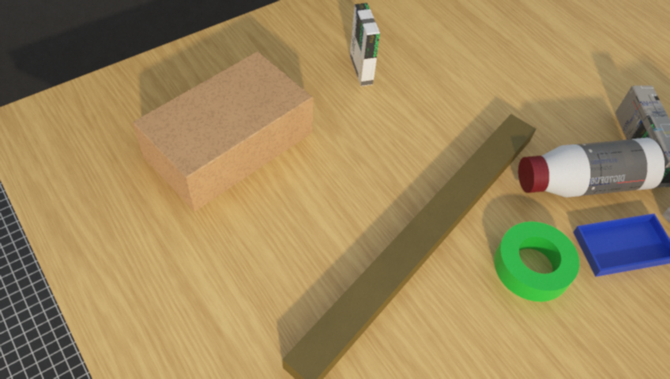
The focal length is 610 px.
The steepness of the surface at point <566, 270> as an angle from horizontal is 0 degrees.
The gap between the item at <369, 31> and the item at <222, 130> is 7.3 cm.
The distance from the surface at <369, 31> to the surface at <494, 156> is 15.2 cm.
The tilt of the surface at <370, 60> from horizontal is 90 degrees.
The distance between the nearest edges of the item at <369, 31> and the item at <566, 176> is 15.6 cm.
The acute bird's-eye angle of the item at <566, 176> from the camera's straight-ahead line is 77 degrees.
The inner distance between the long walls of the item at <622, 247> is 3.8 cm.
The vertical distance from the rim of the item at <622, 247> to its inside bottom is 0.8 cm.
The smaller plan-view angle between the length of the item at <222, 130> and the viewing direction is 43 degrees.
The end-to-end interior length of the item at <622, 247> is 6.6 cm.
